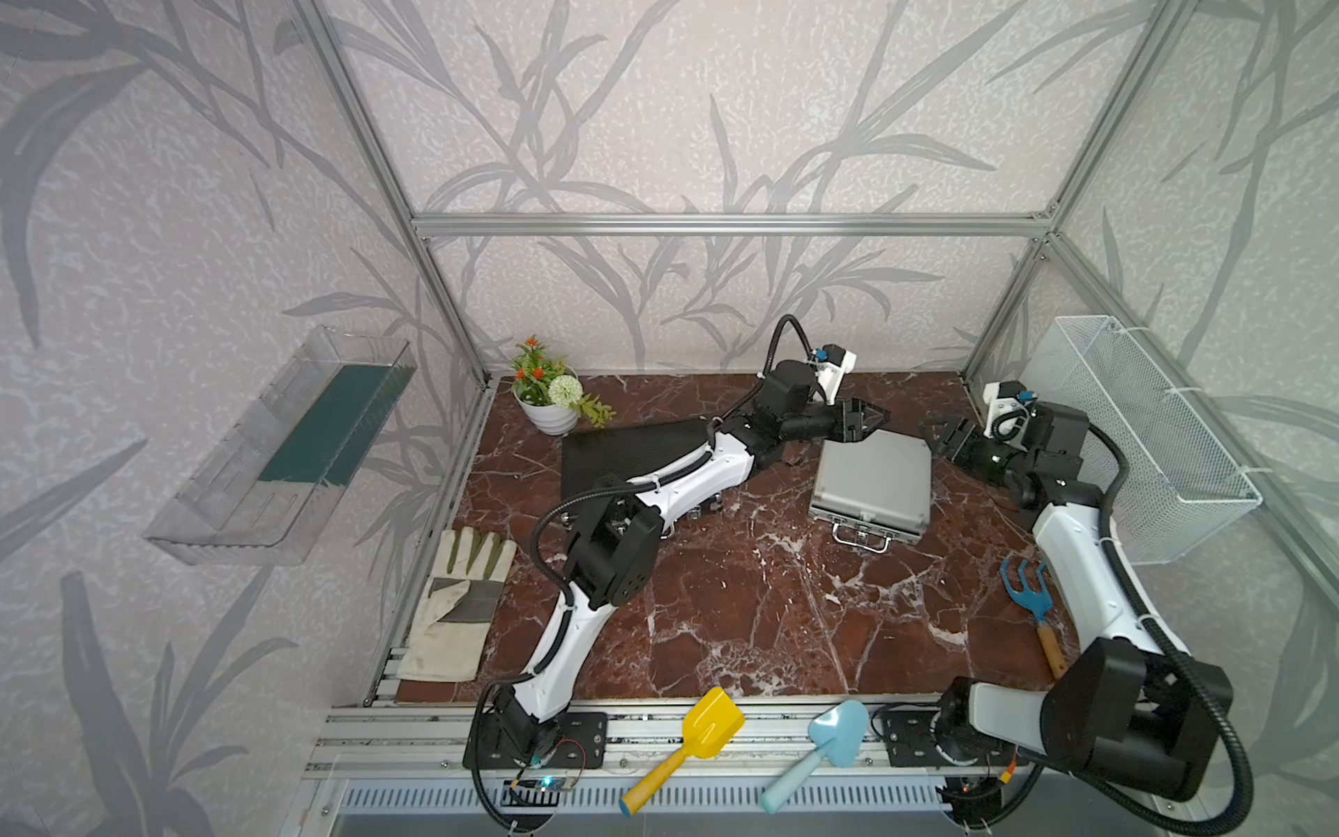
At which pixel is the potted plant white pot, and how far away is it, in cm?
(549, 392), 99.4 cm
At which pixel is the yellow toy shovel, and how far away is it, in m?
(709, 727), 0.762 m
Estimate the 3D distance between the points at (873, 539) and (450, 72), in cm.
104.2
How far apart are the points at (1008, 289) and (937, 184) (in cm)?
29.7
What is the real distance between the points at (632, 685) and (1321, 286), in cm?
100.2
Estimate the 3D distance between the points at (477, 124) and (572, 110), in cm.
16.0
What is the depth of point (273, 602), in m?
0.685
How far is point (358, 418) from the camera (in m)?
0.666
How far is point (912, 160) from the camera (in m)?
0.897
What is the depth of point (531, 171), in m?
0.906
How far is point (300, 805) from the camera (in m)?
0.709
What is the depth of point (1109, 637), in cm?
43.0
